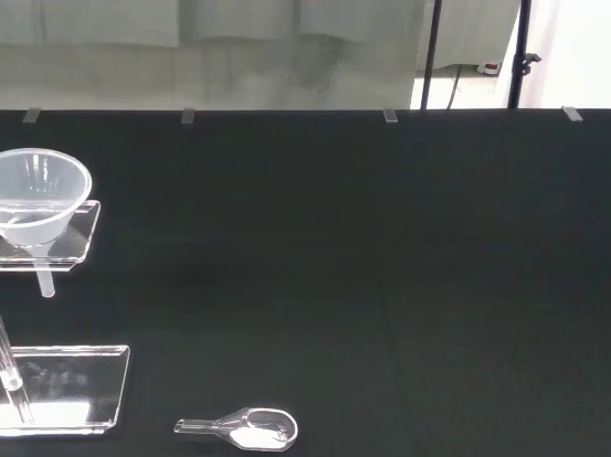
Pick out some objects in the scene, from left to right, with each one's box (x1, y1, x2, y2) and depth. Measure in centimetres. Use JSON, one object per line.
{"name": "clear plastic scoop", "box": [175, 408, 298, 451], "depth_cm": 58.5}
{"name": "grey curtain", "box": [420, 0, 520, 70], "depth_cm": 134.4}

